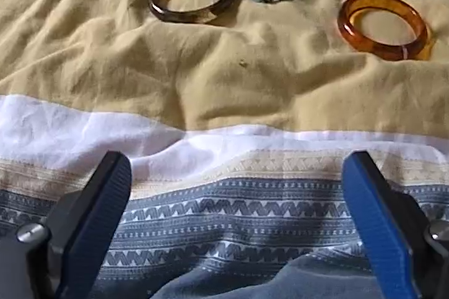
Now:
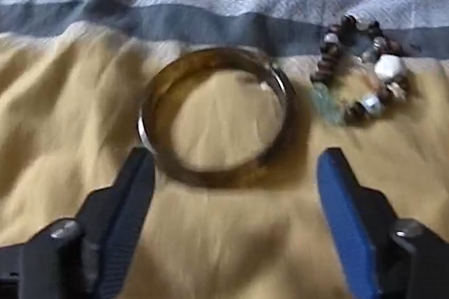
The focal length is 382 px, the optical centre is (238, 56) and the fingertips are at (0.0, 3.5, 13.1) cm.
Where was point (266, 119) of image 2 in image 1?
out of view
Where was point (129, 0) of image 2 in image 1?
out of view
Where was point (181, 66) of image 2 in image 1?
out of view
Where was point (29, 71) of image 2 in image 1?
out of view
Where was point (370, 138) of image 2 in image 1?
[275, 8]
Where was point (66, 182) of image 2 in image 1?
[106, 25]
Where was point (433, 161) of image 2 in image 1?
[314, 21]
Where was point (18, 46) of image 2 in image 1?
out of view
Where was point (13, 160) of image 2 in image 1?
[74, 20]
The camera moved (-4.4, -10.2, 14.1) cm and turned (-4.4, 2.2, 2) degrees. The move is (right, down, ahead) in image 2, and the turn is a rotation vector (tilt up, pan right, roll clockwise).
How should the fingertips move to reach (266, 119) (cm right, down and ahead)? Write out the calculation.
In image 1: out of view, so can't triangulate
Depth: about 17.4 cm
Right of the camera = (x - centre x) * depth / focal length = (266 - 238) * 17.4 / 382 = 1.3 cm
Down from the camera = (y - centre y) * depth / focal length = (119 - 56) * 17.4 / 382 = 2.9 cm
Offset = (right, down, depth) - fingertips = (1.3, 2.9, 17.4) - (0.0, 3.5, 13.1) = (1.3, -0.6, 4.3) cm
Between the fingers? no
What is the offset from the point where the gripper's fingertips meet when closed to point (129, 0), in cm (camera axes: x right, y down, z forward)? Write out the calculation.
In image 1: out of view, so can't triangulate
Depth: about 22.2 cm
Right of the camera: about -6.5 cm
Down from the camera: about -3.4 cm
Offset = (right, down, depth) - fingertips = (-6.5, -3.4, 22.2) - (0.0, 3.5, 13.1) = (-6.5, -6.9, 9.1) cm
Between the fingers? no
